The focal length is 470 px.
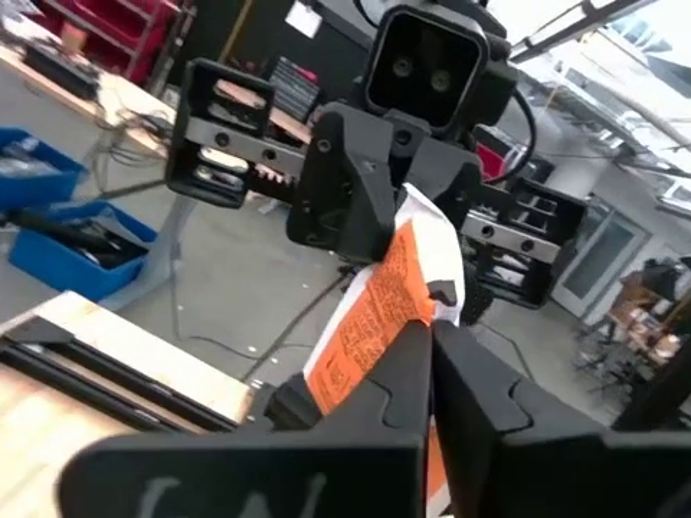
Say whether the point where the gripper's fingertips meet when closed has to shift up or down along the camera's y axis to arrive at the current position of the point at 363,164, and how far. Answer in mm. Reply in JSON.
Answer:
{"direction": "up", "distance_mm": 54}

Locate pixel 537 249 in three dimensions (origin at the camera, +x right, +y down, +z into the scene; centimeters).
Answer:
(9.1, -0.4, 21.3)

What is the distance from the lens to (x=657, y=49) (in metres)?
3.252

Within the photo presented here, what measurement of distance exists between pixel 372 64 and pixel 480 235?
0.299 feet

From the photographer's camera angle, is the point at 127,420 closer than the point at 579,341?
Yes

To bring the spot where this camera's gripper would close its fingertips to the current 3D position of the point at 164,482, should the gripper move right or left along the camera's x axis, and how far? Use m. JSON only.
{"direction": "left", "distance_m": 0.034}

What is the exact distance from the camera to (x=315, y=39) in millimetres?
4298

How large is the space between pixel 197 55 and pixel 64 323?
4.171 meters

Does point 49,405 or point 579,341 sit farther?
point 579,341

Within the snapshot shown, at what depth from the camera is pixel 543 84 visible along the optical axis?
4.645 metres

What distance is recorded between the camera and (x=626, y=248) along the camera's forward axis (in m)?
5.048

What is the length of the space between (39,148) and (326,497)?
3.133 m

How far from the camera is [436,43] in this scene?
0.199 m

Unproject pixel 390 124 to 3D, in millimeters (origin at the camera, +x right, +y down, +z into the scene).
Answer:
(19, -54, 187)

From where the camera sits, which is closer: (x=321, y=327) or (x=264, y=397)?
(x=264, y=397)

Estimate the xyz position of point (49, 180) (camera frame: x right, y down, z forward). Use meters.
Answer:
(-1.429, -0.381, 2.392)

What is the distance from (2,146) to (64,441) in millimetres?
2551

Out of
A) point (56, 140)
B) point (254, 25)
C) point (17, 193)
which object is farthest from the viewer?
point (254, 25)

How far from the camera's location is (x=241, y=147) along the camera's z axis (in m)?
0.201

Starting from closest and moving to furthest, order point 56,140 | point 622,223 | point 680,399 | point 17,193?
point 680,399, point 17,193, point 56,140, point 622,223

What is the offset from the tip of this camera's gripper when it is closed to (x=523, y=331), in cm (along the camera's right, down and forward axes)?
(200.4, 80.6, 501.1)

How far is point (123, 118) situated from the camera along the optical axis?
1846 mm

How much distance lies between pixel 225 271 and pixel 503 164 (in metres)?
2.756

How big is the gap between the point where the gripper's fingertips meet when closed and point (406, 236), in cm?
3.0

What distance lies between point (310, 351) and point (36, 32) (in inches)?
77.22

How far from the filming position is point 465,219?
0.197 metres

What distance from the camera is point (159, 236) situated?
2230 mm
